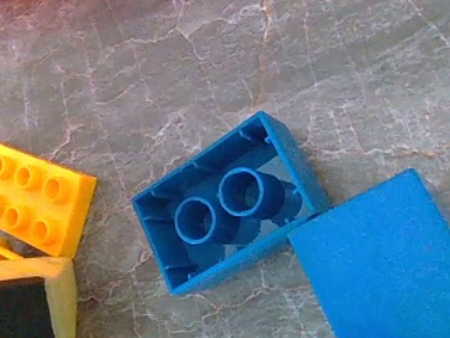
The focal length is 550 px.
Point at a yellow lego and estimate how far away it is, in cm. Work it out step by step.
Pixel: (34, 199)
Edge pixels: (10, 232), (37, 157)
Span in the image = sqrt((37 - 10)^2 + (232 - 157)^2) = 80 px
Physical span: about 3.0 cm
Distance = focal length * physical span / span in the image = 550 * 3.0 / 80 = 20.6 cm
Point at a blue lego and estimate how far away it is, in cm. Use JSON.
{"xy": [408, 305], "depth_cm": 11.4}
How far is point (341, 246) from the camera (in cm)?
12.2
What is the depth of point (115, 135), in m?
0.201
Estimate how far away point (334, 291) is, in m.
0.123
